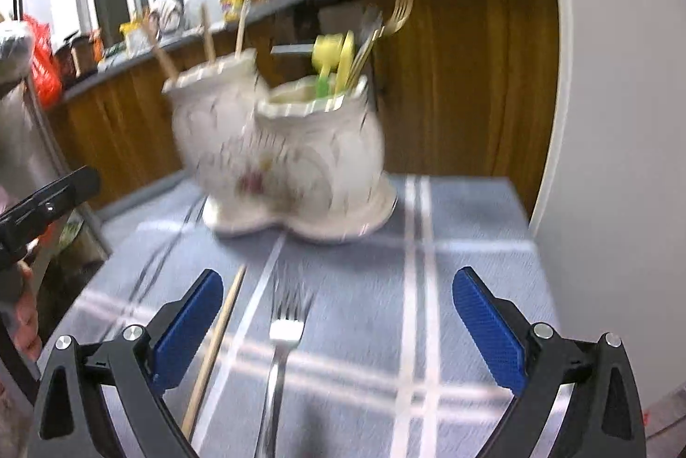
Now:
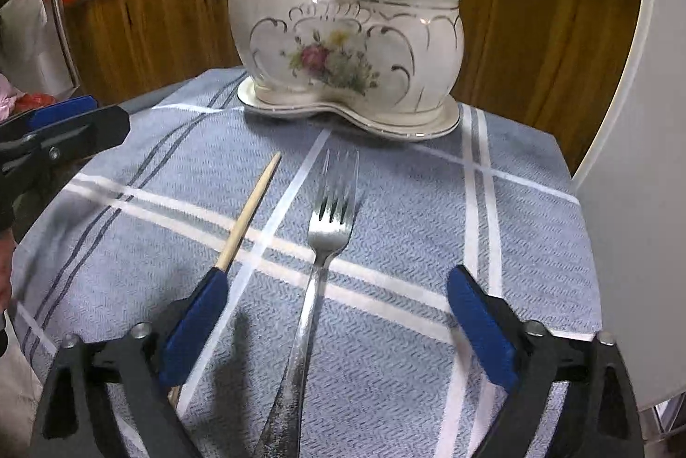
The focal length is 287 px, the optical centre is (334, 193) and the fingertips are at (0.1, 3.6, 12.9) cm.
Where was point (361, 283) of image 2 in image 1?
[313, 369]
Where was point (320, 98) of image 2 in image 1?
[270, 210]
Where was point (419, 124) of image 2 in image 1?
[355, 220]
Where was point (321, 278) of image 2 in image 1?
[281, 368]
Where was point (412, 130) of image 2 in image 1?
[350, 228]
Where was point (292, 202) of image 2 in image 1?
[257, 308]
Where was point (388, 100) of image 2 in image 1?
[319, 210]
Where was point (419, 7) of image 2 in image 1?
[325, 120]
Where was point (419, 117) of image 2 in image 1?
[353, 215]
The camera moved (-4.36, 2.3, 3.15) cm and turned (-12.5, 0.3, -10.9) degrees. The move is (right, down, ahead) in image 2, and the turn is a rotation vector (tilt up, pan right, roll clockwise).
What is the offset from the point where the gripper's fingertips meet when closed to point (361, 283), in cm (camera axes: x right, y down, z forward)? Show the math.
Match in image 1: (313, 369)
Lens distortion: too large to triangulate
Estimated depth ≈ 13.5 cm
Right of the camera ≈ 1.3 cm
Down from the camera ≈ 4.4 cm
Offset = (right, down, depth) − fingertips = (1.3, 4.4, 13.5) − (0.1, 3.6, 12.9) = (1.2, 0.8, 0.6) cm
Is that point where the fingertips would close? yes
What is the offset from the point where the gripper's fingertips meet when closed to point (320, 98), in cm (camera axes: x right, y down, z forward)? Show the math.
Match in image 1: (270, 210)
Lens distortion: small
With the camera's turn undone = (270, 210) rotated by (12.5, -0.3, 10.9) degrees = (271, 134)
Disparity in x = 271 − 320 = -49 px
Pixels from centre = 271 − 334 = -63 px
Depth = (focal length × move right − pixels from centre × move ahead) / disparity = (287 × (-4.36) − (-63) × 3.15) / (-49) = (-1251.32 − (-198.45)) / (-49) = -1052.87 / (-49) = 21.5 cm
Right of the camera ≈ -1.1 cm
Down from the camera ≈ -7.3 cm
Offset = (right, down, depth) − fingertips = (-1.1, -7.3, 21.5) − (0.1, 3.6, 12.9) = (-1.2, -10.9, 8.6) cm
Is that point where the fingertips would close? no
